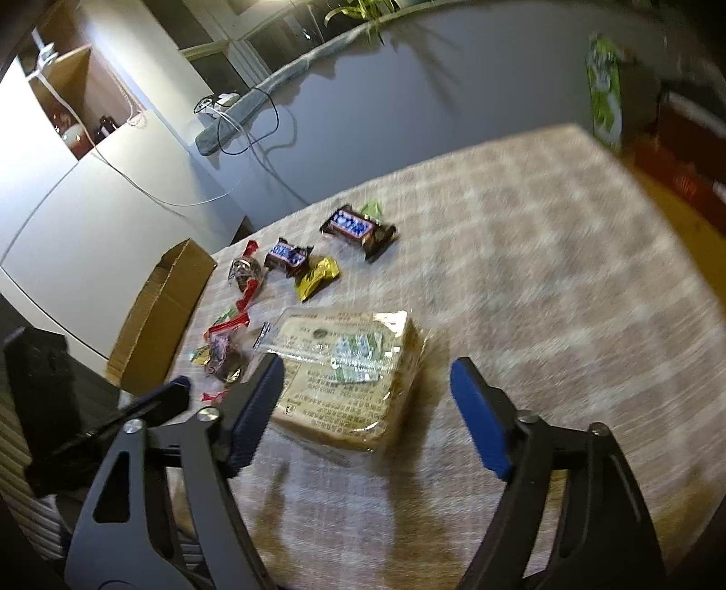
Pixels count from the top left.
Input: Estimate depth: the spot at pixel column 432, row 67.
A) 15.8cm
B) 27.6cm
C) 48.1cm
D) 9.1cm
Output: C)
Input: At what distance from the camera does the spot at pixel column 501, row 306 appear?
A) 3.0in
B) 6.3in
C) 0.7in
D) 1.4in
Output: B)
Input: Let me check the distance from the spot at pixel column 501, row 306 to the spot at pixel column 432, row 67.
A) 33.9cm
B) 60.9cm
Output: B)
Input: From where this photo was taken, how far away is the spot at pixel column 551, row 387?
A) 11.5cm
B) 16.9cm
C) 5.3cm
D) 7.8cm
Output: A)
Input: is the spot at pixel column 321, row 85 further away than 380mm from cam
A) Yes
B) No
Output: A)
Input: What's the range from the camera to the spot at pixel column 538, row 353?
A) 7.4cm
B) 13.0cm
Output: B)
